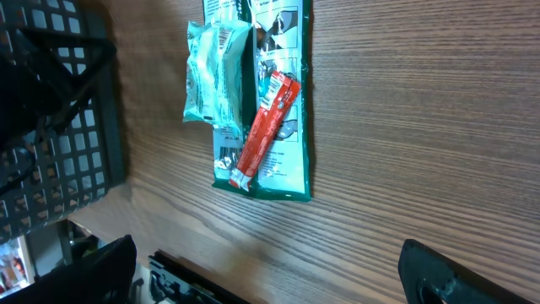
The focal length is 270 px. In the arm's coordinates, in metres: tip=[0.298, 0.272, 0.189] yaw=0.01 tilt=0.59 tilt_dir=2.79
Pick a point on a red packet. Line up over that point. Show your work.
Red packet: at (283, 88)
Where the gripper would land: (379, 148)
Error right in the image ~ -0.093 m
Error up in the image ~ 0.055 m
Image right, in the arm's axes = (cos(yaw), sin(yaw)) = (cos(0.01), sin(0.01)) = (1.000, 0.010)
Image up, in the arm's axes = (-sin(yaw), cos(yaw)) = (-0.010, 1.000)
Move = error right * image right + error up * image up = -0.093 * (1.000, 0.010) + 0.055 * (-0.010, 1.000) = (-0.094, 0.054) m
New position = tip + move = (0.298, 0.272) + (-0.094, 0.054) = (0.204, 0.326) m
Distance to move = sqrt((-0.094)**2 + 0.054**2) = 0.108 m
Already lined up (within 0.02 m)? 0.108 >= 0.02, so no
